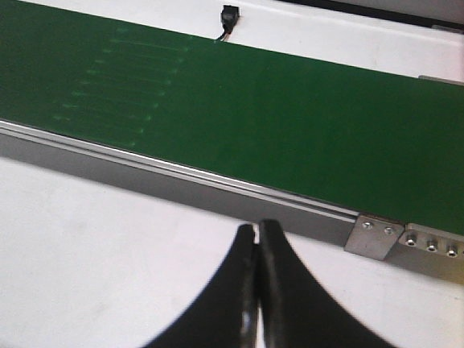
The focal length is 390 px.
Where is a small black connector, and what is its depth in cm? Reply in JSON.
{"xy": [229, 17], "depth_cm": 49.4}
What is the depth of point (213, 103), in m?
0.341
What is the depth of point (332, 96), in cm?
34.5
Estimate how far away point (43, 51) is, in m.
0.379
